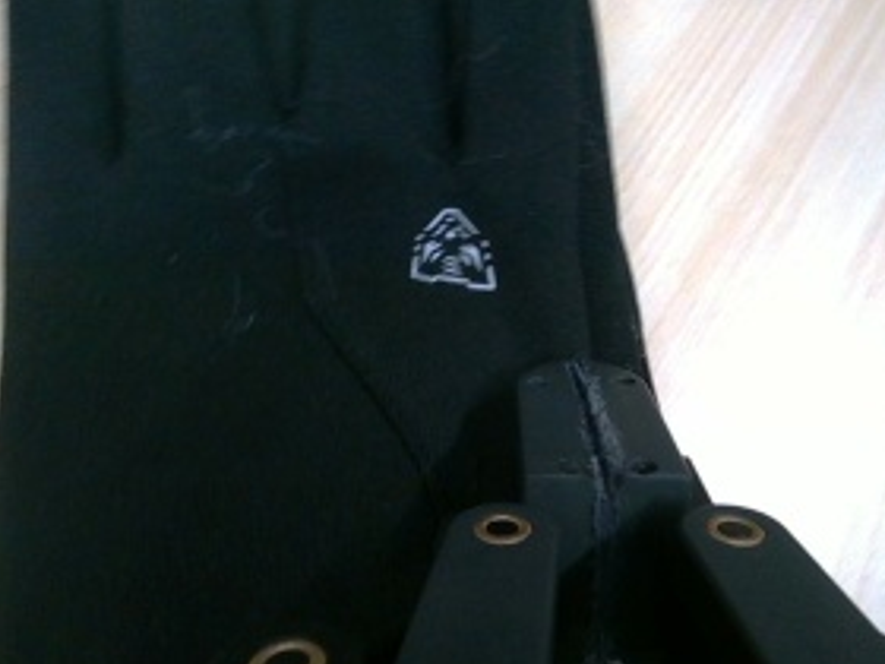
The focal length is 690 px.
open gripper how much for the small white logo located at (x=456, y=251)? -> About 1.2 cm
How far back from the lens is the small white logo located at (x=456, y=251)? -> About 11.6 cm
